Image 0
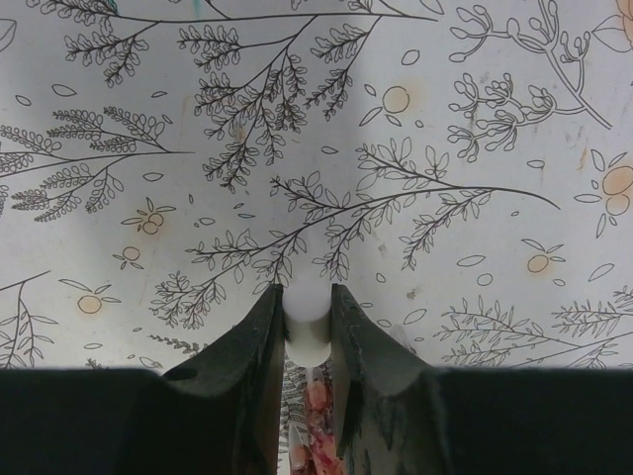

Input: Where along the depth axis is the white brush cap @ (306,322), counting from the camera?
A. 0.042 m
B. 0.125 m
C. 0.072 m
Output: B
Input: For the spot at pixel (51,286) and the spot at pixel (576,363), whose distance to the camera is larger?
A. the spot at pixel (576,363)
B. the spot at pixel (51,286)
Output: A
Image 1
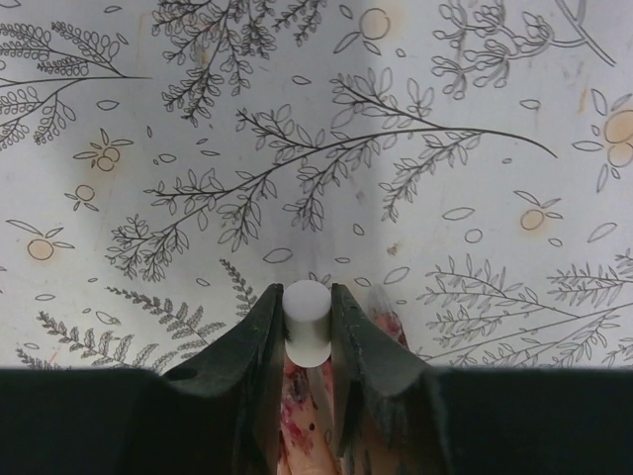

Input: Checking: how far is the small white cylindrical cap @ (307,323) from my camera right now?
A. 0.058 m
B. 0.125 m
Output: B
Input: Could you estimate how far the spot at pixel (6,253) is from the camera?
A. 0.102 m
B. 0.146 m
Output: B
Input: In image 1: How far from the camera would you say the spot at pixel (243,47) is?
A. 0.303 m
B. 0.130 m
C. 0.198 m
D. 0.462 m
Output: B
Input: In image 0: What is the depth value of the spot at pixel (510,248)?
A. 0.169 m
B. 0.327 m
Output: A
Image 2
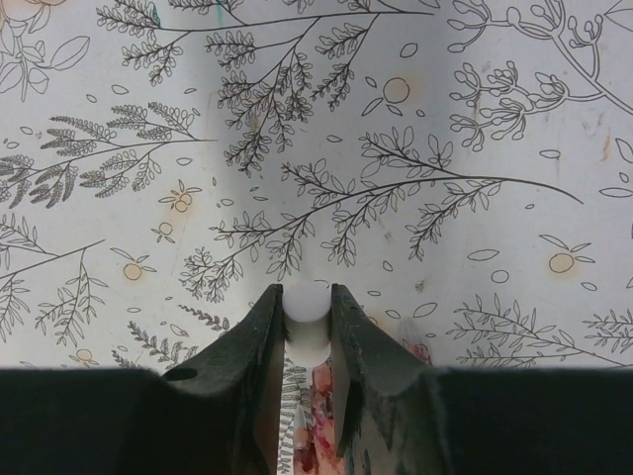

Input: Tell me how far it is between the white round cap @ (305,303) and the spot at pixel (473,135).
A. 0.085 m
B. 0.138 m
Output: A
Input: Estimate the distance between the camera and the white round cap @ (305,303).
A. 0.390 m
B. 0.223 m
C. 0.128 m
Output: C
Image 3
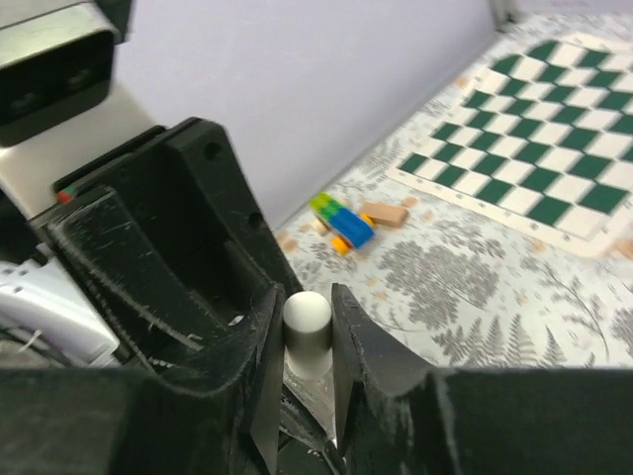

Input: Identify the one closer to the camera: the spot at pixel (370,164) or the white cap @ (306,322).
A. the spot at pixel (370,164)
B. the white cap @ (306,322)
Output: B
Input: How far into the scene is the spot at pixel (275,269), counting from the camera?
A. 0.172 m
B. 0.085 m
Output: A
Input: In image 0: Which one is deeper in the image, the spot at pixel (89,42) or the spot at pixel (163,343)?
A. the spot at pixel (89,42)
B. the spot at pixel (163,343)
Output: B
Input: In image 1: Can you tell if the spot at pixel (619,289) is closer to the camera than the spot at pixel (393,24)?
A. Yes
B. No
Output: B
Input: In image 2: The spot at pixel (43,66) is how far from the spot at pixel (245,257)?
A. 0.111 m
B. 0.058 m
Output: A
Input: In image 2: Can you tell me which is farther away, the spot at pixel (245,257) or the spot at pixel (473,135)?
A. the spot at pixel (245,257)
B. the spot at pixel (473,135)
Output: A
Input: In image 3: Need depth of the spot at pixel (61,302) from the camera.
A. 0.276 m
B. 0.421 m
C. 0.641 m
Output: B
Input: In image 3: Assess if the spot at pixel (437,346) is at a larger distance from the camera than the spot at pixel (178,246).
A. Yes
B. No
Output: A
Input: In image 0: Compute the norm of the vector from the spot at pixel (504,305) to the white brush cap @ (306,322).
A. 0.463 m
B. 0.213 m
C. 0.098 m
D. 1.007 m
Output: C
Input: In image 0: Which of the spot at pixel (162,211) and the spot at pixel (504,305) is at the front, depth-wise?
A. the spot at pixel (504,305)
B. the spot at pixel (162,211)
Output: B
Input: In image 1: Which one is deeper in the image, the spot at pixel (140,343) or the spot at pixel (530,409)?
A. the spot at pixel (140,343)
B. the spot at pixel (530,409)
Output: A
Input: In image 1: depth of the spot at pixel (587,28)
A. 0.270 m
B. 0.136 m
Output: B
